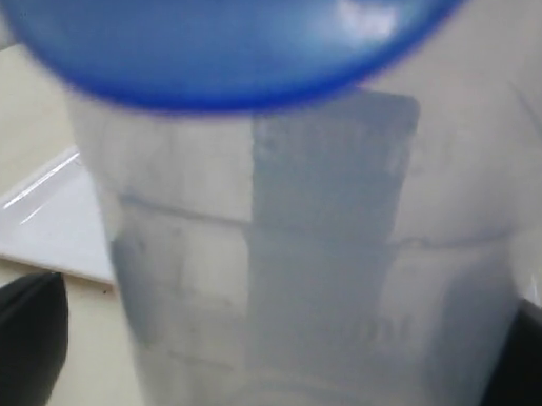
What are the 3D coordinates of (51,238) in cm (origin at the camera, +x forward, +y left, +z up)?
(25.7, 10.8, -1.7)

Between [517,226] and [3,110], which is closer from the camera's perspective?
[517,226]

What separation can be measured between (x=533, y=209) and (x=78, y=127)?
0.293m

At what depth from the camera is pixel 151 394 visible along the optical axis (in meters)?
0.180

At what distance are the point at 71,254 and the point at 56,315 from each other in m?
0.150

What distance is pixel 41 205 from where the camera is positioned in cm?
28.0

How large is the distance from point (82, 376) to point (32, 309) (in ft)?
0.350

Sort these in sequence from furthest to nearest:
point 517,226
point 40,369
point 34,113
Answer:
point 34,113, point 517,226, point 40,369

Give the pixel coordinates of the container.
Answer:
(293, 286)

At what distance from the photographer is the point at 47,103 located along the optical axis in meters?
0.406

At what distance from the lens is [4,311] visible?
9.2cm

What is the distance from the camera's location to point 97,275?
0.226 metres

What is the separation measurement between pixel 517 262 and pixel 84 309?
0.636 ft

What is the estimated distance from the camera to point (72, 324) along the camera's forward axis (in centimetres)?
11.1

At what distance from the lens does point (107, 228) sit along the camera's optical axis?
0.864ft

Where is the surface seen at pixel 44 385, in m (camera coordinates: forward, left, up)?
(0.100, 0.043, -0.035)

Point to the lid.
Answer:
[231,33]

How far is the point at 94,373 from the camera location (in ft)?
0.629
